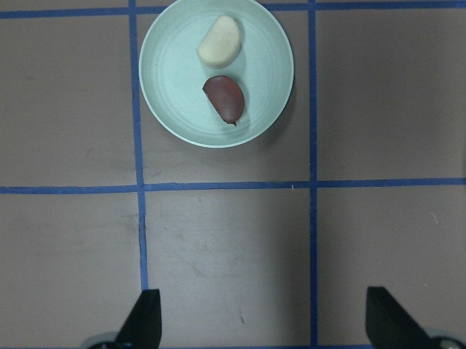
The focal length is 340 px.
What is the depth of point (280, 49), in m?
0.44
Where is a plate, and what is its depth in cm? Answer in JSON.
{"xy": [173, 75], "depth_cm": 45.8}
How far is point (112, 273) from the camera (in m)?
0.48
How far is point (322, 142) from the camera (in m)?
0.47
